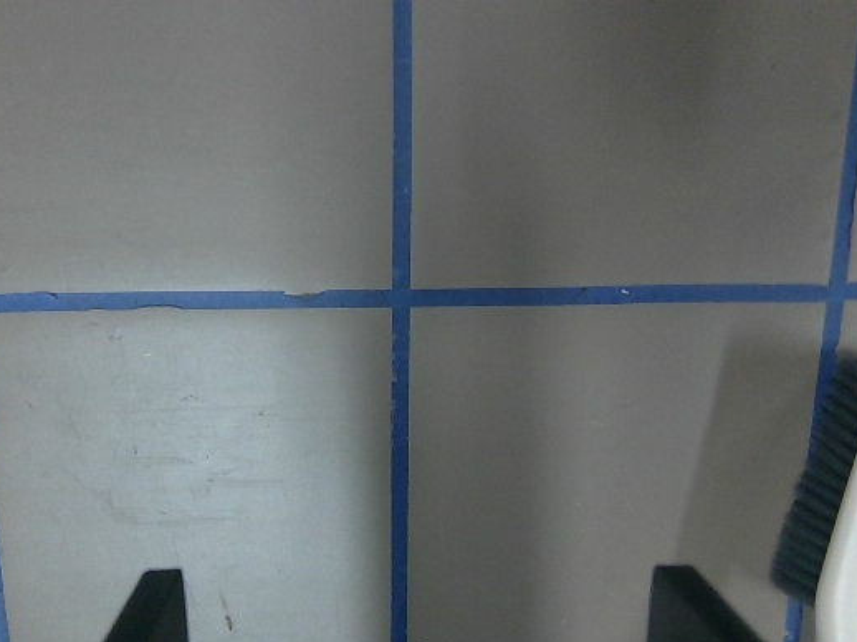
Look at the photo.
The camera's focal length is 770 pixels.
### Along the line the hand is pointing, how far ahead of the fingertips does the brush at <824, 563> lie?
24.5 cm

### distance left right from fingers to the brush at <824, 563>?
23.1 cm to the right

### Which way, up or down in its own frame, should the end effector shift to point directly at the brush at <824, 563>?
down

